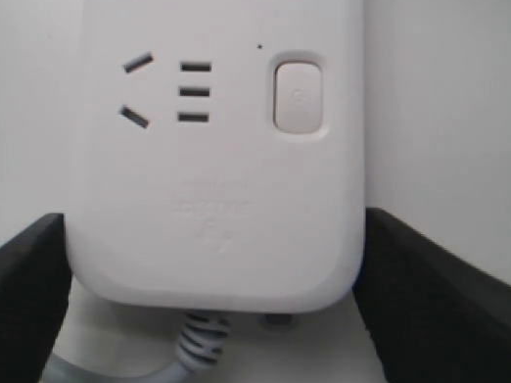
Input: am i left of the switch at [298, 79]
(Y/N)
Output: Y
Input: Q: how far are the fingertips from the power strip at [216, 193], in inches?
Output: 0.9 in
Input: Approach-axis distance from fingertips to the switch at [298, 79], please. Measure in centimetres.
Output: 1.0 cm
